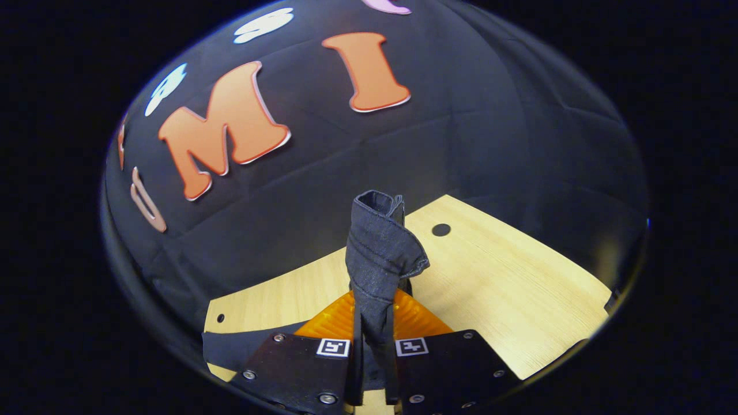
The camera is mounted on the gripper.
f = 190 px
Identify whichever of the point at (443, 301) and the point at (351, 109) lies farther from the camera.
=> point at (351, 109)
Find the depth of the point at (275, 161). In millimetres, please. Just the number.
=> 361
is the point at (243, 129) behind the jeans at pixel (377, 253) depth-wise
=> Yes.
